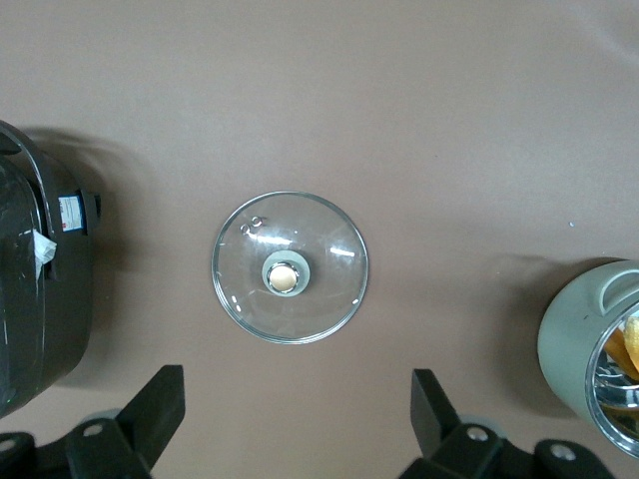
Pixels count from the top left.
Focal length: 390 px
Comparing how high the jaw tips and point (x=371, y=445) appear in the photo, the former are higher.
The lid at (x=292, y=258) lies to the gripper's left.
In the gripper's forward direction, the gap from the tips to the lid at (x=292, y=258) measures 395 mm.
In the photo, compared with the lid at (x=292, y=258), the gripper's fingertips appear lower.
